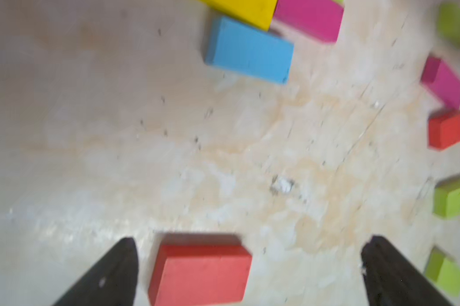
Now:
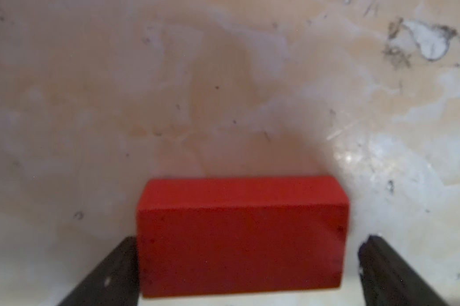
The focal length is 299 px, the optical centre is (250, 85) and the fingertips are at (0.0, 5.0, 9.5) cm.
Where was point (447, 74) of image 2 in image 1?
[290, 200]
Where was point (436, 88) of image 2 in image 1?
[286, 205]
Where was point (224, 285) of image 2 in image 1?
[193, 300]
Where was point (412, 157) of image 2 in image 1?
[274, 236]
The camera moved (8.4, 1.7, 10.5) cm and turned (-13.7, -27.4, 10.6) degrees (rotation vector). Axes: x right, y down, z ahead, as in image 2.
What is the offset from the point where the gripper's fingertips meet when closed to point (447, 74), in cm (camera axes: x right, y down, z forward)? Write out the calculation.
Match in image 1: (290, 200)
Lens distortion: small, but non-square pixels can throw off triangulation
Estimated depth ≈ 9.5 cm
Right of the camera = (x − centre x) × depth / focal length = (447 − 250) × 9.5 / 299 = 6.3 cm
Down from the camera = (y − centre y) × depth / focal length = (74 − 85) × 9.5 / 299 = -0.3 cm
From the fingertips = (right, down, depth) − fingertips = (6.3, -0.3, 9.5) − (0.0, 5.0, 9.5) = (6.3, -5.3, 0.0) cm
Between the fingers? no
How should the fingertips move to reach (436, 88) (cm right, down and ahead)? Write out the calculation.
Match in image 1: (286, 205)
Lens distortion: small, but non-square pixels can throw off triangulation
Estimated depth ≈ 9.6 cm
Right of the camera = (x − centre x) × depth / focal length = (436 − 250) × 9.6 / 299 = 6.0 cm
Down from the camera = (y − centre y) × depth / focal length = (88 − 85) × 9.6 / 299 = 0.1 cm
From the fingertips = (right, down, depth) − fingertips = (6.0, 0.1, 9.6) − (0.0, 5.0, 9.5) = (6.0, -4.9, 0.1) cm
Between the fingers? no
